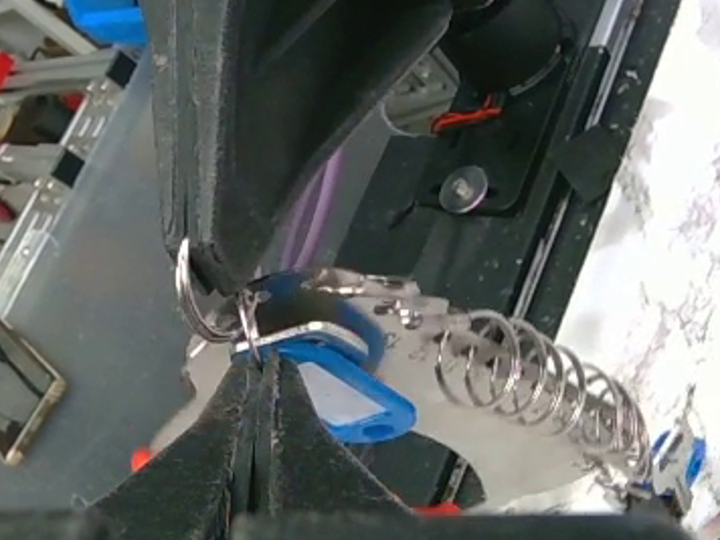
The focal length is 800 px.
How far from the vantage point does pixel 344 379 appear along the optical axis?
16.0 cm

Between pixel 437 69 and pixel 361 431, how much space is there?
35.9 centimetres

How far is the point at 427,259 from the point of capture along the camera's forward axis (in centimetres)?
45.1

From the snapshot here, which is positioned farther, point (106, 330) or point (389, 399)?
point (106, 330)

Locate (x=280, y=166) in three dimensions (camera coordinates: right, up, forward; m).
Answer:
(-0.014, 0.018, 0.141)

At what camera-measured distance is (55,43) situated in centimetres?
199.8

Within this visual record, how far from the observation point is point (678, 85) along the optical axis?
1.339ft

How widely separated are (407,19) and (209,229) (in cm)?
6.8

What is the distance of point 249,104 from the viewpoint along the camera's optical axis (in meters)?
0.132

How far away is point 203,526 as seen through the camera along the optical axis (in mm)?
73

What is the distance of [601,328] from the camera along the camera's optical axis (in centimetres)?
37.3

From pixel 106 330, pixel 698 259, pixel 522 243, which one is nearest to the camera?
pixel 698 259

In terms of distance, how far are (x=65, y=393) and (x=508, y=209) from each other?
377 millimetres

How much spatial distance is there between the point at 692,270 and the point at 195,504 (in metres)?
0.324

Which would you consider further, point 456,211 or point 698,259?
point 456,211

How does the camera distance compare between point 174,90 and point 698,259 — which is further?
point 698,259

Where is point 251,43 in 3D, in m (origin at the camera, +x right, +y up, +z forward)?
(-0.018, 0.038, 0.132)

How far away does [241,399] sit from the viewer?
0.120 metres

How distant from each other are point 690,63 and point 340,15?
310 mm

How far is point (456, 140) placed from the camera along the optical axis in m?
0.473

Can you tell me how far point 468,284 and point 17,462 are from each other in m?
0.394

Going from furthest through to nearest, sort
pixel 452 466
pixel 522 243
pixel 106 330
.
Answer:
1. pixel 106 330
2. pixel 522 243
3. pixel 452 466

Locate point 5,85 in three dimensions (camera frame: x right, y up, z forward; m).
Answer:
(-0.439, 0.228, 0.950)
